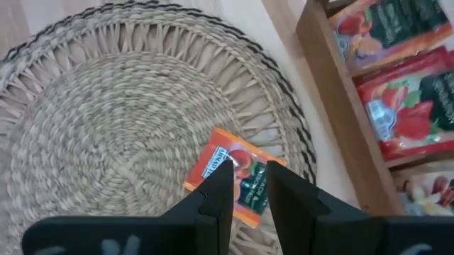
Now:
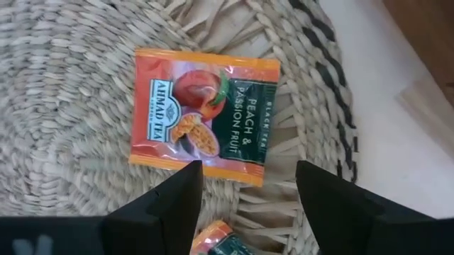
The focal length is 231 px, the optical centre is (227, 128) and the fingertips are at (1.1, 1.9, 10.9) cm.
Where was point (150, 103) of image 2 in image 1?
[211, 157]
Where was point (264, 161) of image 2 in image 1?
[262, 214]
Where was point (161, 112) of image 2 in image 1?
[215, 164]
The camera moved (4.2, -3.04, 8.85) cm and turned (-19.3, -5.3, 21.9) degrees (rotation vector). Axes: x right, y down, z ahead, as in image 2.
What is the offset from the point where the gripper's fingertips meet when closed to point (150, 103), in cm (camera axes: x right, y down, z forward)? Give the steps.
Match in image 1: (211, 157)
Lens distortion: small
Corrected for the turn = (211, 157) rotated by (19.3, 5.3, -21.9) degrees = (229, 80)
Shift in x = 229 - 150 = 79 px
Pixels from centre = 229 - 227 = 2 px
Depth = (focal length * move right - pixels from centre * move ahead) / shift = (231 * 4.2 - 2 * 8.85) / 79 = (970.2 - 17.7) / 79 = 952.5 / 79 = 12.1 cm
Right of the camera = (x - centre x) * depth / focal length = (150 - 227) * 12.1 / 231 = -4.0 cm
Down from the camera = (y - centre y) * depth / focal length = (103 - 128) * 12.1 / 231 = -1.3 cm
From the fingertips = (right, down, depth) - fingertips = (-4.0, -1.3, 12.1) - (1.1, 1.9, 10.9) = (-5.1, -3.2, 1.2) cm
Between the fingers? no
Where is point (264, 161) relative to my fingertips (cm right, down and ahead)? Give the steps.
Match in image 1: (262, 214)
Lens distortion: small
Corrected for the turn = (262, 214) rotated by (19.3, 5.3, -21.9) degrees = (296, 113)
Shift in y = 113 - 161 = -48 px
Pixels from centre = 113 - 128 = -15 px
Depth = (focal length * move down - pixels from centre * move ahead) / shift = (231 * (-3.04) - (-15) * 8.85) / (-48) = (-702.24 - (-132.75)) / (-48) = -569.49 / (-48) = 11.9 cm
Right of the camera = (x - centre x) * depth / focal length = (264 - 227) * 11.9 / 231 = 1.9 cm
Down from the camera = (y - centre y) * depth / focal length = (161 - 128) * 11.9 / 231 = 1.7 cm
From the fingertips = (right, down, depth) - fingertips = (1.9, 1.7, 11.9) - (1.1, 1.9, 10.9) = (0.8, -0.2, 1.0) cm
Between the fingers? maybe
